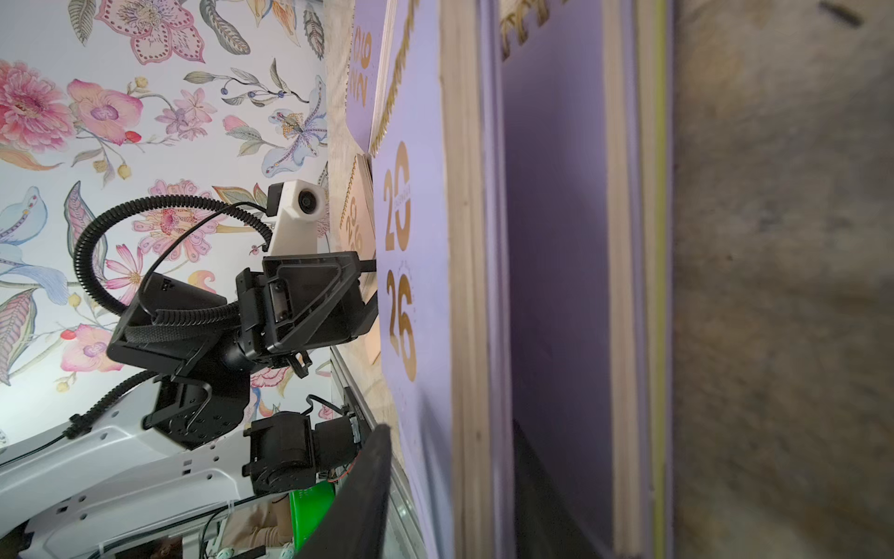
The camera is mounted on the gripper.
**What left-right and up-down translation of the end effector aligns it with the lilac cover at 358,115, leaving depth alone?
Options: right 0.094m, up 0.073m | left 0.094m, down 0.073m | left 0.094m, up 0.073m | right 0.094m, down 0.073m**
left 0.094m, up 0.073m

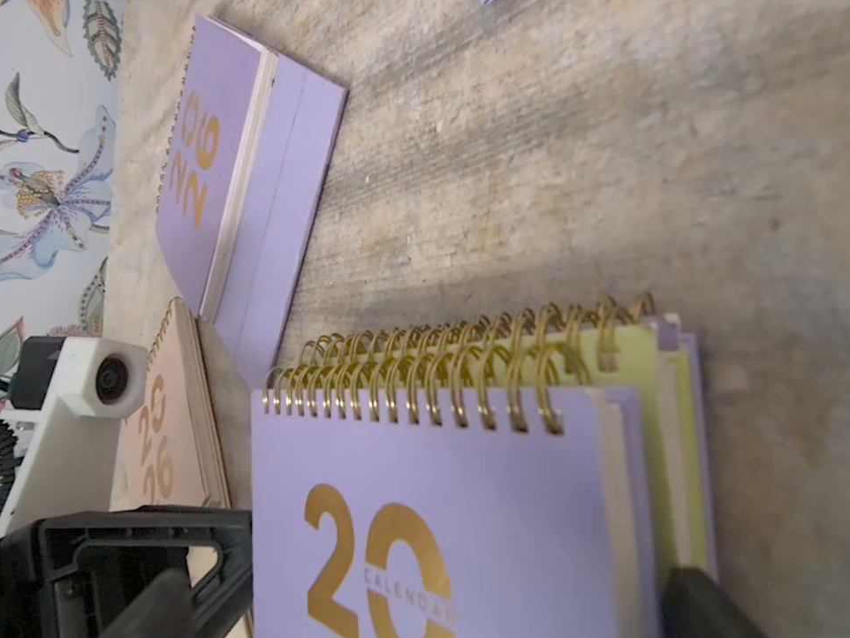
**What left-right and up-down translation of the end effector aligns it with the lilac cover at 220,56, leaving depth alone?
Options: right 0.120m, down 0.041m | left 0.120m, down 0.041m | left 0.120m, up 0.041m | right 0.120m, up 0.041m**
left 0.120m, up 0.041m

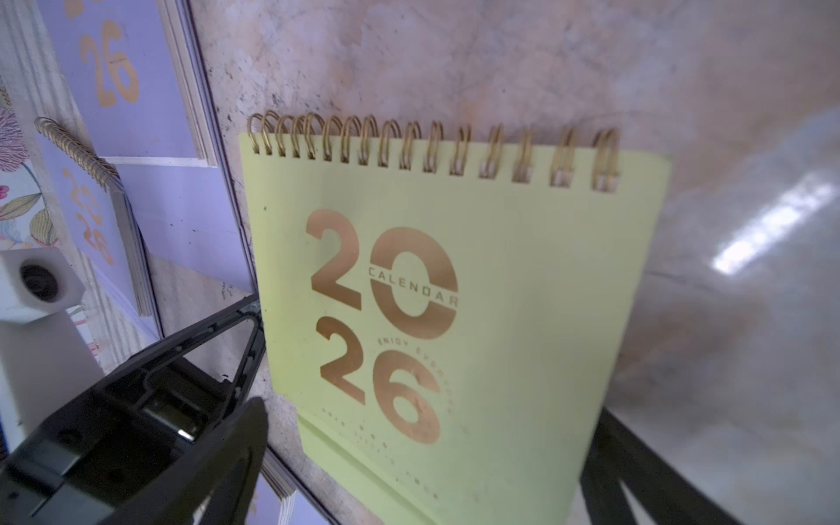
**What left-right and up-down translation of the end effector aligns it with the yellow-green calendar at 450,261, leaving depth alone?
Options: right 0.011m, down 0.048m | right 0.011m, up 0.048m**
right 0.011m, up 0.048m

